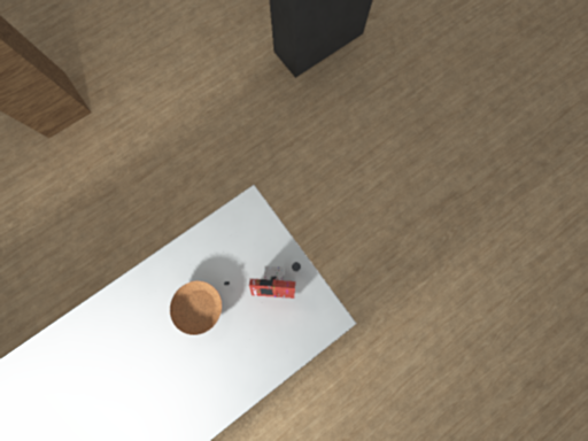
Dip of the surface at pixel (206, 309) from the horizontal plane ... 0 deg
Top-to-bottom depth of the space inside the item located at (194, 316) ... 3.5 cm
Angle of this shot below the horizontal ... 79 deg
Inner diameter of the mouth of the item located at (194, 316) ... 16.8 cm
